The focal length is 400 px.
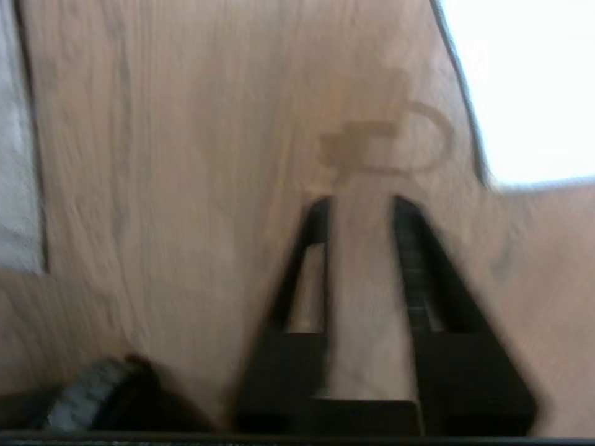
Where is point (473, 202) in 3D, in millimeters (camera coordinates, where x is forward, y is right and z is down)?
(353, 161, -20)

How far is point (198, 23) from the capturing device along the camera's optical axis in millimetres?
368

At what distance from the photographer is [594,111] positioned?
0.281 m

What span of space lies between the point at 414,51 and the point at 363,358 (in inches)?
12.91

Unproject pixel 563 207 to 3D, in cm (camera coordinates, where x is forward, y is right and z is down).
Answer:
(33.1, 23.5, -1.4)

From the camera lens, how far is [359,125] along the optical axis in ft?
1.176

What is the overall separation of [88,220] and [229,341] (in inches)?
8.80

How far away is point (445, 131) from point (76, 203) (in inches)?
16.73

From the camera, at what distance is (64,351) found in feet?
2.001

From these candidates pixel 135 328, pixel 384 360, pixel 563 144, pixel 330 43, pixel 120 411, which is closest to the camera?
pixel 563 144

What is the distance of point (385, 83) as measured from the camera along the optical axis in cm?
33.9

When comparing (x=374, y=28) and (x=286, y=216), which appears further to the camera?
(x=286, y=216)

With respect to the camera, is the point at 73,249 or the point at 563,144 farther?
the point at 73,249

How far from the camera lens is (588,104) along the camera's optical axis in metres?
0.281

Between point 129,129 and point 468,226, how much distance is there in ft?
1.174

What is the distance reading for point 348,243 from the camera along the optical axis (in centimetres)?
40.6

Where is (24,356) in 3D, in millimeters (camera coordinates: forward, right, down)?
(644, -422, 207)

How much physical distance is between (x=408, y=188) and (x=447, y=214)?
44 millimetres

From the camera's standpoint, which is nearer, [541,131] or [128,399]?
[541,131]

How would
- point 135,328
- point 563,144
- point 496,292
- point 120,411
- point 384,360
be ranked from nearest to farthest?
point 563,144 < point 496,292 < point 384,360 < point 120,411 < point 135,328

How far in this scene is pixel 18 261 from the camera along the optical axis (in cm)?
53.4

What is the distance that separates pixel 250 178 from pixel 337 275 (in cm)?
13.6

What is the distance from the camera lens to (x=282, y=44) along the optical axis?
1.156ft
